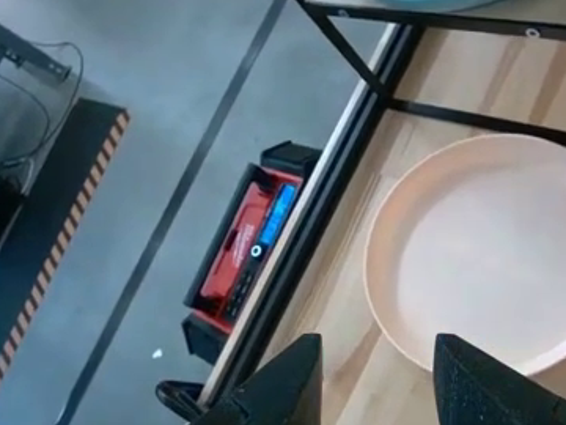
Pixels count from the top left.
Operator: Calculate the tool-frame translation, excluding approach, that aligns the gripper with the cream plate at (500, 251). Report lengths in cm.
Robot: 11.0cm to the right, 6.2cm down.
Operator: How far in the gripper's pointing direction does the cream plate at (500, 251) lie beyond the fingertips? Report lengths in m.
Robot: Approximately 0.265m.
